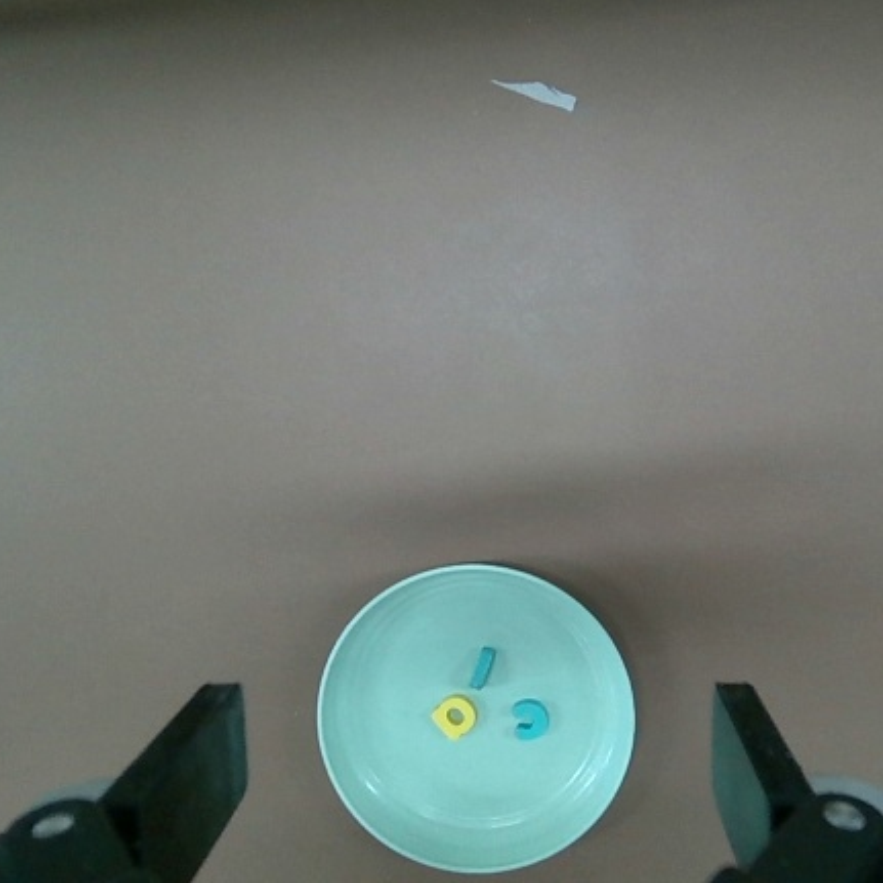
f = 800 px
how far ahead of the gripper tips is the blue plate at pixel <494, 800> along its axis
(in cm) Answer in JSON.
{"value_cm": 33.2}
